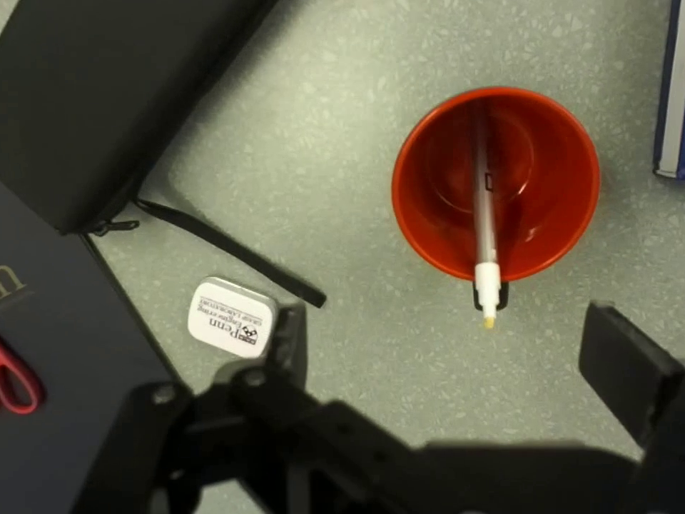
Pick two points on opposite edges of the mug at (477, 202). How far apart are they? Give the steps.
True size ≈ 8.7 cm
Edge pixels: (422, 257), (569, 112)
Apparent size = √((569 - 422)² + (257 - 112)²) = 206 px
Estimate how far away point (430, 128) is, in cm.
27.9
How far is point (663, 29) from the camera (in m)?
0.272
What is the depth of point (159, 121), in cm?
28.6
